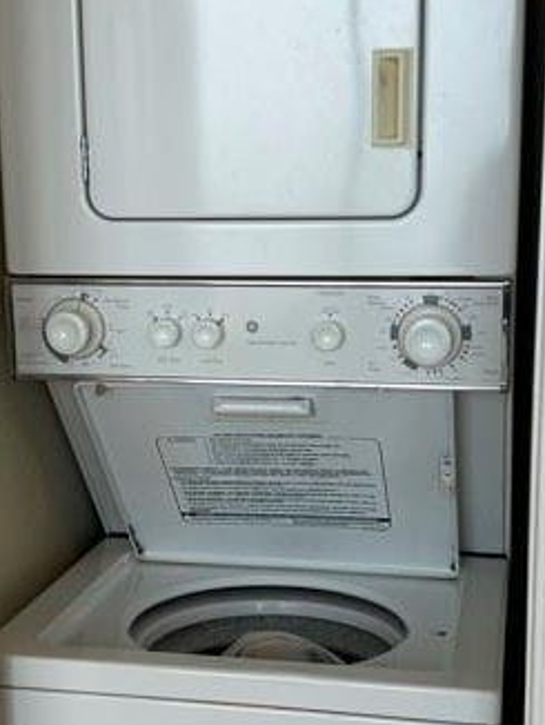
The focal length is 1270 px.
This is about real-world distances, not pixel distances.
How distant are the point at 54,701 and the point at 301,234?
702mm

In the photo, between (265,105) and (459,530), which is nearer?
(265,105)

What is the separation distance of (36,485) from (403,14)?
2.94 ft

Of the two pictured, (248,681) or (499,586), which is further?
(499,586)

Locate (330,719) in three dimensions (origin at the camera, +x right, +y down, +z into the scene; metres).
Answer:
(0.07, 0.44, 1.56)

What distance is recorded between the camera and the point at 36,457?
198 cm

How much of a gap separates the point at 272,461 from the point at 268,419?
0.09 metres

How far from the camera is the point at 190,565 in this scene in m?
2.05

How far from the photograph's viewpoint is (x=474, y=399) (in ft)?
6.03

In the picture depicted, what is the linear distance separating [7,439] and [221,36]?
2.16ft

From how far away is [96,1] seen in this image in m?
1.72

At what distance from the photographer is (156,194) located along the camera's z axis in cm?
174

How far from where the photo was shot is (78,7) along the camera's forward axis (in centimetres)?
173

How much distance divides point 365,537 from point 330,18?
79cm

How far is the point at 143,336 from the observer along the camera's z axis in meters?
1.77

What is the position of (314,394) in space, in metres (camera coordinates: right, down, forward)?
(0.06, 0.05, 1.82)

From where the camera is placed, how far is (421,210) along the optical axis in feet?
5.50

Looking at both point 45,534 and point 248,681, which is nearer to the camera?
point 248,681

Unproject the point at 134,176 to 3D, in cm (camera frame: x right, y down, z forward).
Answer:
(-19, -25, 174)

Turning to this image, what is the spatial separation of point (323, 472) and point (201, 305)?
1.17 feet

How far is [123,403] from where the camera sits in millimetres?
1910
